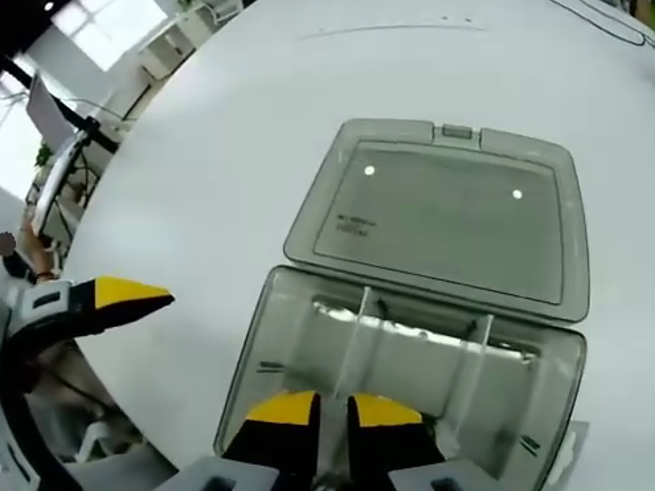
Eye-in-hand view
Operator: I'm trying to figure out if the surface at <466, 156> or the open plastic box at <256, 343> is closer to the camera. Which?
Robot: open plastic box at <256, 343>
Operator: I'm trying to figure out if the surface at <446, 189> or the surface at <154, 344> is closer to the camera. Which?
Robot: surface at <446, 189>
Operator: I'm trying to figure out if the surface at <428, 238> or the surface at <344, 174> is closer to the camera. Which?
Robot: surface at <428, 238>
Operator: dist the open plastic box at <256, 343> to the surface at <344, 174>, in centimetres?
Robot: 11.6
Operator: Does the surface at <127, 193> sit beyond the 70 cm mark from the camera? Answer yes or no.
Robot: No
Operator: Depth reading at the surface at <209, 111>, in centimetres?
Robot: 35.5
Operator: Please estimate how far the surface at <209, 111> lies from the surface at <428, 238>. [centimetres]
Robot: 36.7
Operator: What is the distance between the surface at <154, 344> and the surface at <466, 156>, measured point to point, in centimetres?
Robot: 30.2
